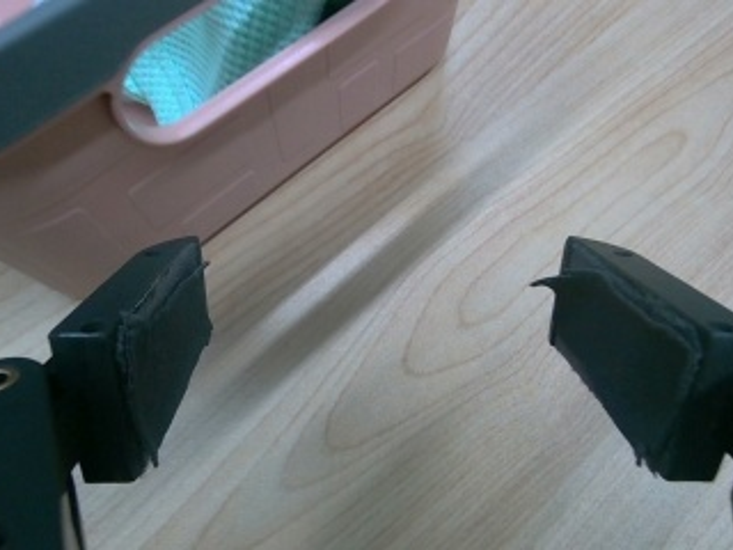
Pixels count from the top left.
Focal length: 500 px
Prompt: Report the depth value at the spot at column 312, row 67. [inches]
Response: 5.2 inches

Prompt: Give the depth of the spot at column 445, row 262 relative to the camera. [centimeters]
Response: 15.7 centimeters

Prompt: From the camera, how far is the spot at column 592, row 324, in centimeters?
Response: 9.4 centimeters

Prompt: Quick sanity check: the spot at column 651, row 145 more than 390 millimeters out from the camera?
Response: No

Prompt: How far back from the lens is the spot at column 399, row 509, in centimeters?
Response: 12.8 centimeters

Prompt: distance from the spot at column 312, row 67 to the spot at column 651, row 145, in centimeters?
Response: 11.9 centimeters

